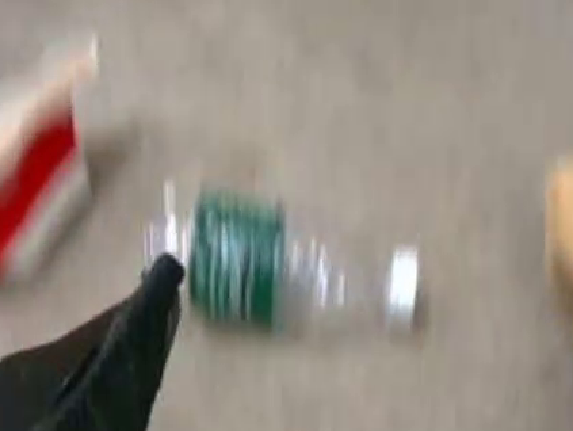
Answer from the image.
For this image, determine the depth of pixel (209, 412).

Somewhere near 379 mm.

Give the range difference of pixel (165, 64) relative to pixel (474, 373).

Roughly 261 mm.

Which one is farther, camera-wise: pixel (184, 19) or pixel (371, 189)?

It's pixel (184, 19).

the camera and pixel (26, 45) less than 270 mm apart? True or false?

false

Is pixel (308, 25) in excess of 300 mm from the lens? True or false?

true

distance from pixel (308, 25) to pixel (165, 64)?

The distance is about 137 mm.

